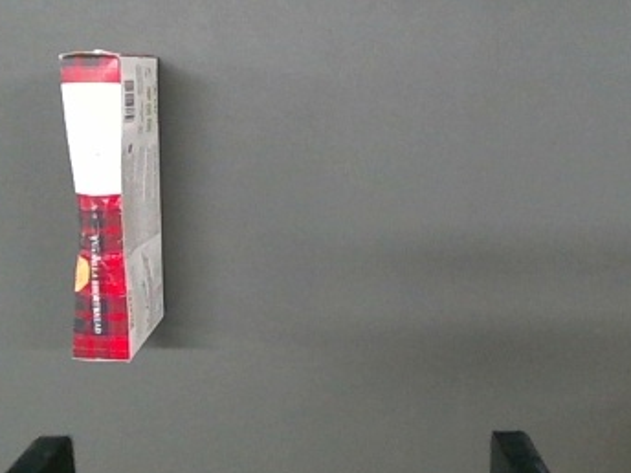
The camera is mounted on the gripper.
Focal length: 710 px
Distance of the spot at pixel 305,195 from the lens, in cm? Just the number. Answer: 54.5
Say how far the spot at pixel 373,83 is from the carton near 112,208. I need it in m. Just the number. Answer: 0.207
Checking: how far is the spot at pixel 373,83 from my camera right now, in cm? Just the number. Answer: 52.3
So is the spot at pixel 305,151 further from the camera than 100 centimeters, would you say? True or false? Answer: False.
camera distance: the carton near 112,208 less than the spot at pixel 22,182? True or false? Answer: True.
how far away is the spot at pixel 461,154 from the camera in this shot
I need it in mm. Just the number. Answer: 535
